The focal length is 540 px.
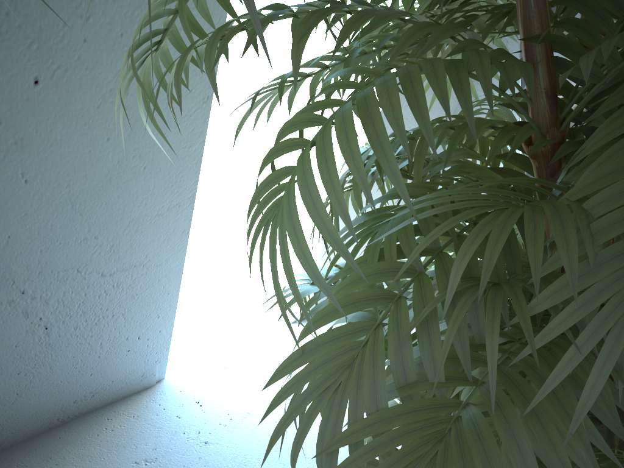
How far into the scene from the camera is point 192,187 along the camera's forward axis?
1.55 meters

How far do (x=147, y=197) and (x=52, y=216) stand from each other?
9.7 inches

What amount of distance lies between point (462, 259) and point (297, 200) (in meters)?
2.04

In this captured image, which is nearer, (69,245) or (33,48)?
(33,48)

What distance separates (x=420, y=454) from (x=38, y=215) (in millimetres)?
1228

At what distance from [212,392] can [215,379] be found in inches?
3.6

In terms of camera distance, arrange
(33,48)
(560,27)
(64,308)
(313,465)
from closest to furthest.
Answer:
(560,27), (33,48), (64,308), (313,465)

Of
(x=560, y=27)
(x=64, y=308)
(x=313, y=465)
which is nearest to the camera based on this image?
(x=560, y=27)

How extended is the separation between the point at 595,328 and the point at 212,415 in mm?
1921

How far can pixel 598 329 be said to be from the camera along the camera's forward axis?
312mm

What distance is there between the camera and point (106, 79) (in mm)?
1145

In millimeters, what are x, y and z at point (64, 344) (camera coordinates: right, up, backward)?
(-796, -356, -1740)

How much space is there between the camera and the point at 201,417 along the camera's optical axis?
204 cm

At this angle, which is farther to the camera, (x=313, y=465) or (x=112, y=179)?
(x=313, y=465)

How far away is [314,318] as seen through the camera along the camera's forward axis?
0.41 metres

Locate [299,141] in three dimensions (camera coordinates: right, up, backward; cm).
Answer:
(-1, 7, -42)

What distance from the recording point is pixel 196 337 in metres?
2.63

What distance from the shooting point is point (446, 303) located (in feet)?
1.09

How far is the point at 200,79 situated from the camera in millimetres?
1289

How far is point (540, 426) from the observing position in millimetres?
323

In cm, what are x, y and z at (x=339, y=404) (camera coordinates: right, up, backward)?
(2, -12, -37)

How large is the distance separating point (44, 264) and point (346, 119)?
129 cm

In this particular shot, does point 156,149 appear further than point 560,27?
Yes
